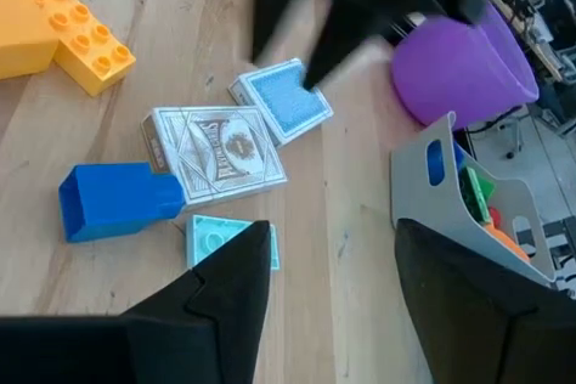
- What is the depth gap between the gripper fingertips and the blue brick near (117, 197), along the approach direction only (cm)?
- Around 8.0 cm to go.
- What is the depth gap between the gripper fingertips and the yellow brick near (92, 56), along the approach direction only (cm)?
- Around 14.2 cm to go.
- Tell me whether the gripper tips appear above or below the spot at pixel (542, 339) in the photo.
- The gripper tips appear above the spot at pixel (542, 339) in the photo.
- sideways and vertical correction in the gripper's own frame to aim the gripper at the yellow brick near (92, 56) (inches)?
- To line the gripper up with the yellow brick near (92, 56) in its own frame, it should move 5.1 in left and 1.4 in up.
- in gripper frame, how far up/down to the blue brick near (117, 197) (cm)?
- For the arm to point straight at the blue brick near (117, 197), its up/down shift in the gripper's own frame is 2.7 cm down.
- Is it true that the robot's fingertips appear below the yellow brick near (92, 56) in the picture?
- Yes.
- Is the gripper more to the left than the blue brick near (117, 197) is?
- no
